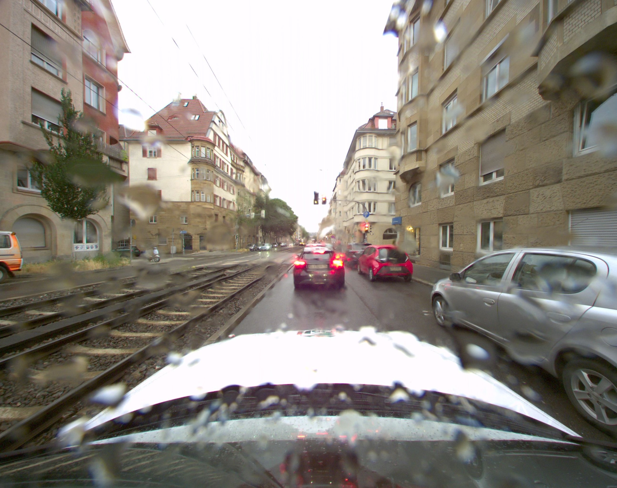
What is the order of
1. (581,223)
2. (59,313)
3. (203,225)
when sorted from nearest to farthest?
(59,313)
(581,223)
(203,225)

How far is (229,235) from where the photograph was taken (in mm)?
43062

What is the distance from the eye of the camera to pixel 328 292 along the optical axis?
758cm

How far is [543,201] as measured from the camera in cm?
684

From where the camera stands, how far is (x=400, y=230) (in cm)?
1813

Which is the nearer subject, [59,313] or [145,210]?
[59,313]

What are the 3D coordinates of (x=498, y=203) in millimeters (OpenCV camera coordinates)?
(6816, -1406, 8469)

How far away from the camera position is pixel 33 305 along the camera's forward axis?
18.8ft

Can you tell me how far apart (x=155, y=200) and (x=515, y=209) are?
134ft

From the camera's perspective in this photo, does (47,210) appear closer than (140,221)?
Yes

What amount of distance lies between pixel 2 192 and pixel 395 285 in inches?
782

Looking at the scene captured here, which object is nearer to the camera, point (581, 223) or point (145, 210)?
point (581, 223)

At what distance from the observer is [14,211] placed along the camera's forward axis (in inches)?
490

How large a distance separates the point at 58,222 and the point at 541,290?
22189 millimetres

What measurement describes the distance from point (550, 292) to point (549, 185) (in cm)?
657

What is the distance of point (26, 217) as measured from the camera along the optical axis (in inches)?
520

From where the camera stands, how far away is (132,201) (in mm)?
34426

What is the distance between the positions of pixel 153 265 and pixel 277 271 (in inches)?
351

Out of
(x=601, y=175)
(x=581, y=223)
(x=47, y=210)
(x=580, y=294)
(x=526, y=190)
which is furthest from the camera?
(x=47, y=210)

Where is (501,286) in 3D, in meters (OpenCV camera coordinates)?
(2.37, 0.54, 2.90)

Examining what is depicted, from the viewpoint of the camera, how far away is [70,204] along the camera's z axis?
1176cm

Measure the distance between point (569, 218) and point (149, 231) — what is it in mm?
42311

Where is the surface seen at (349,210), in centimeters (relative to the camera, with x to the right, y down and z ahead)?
(713, -614, 4480)
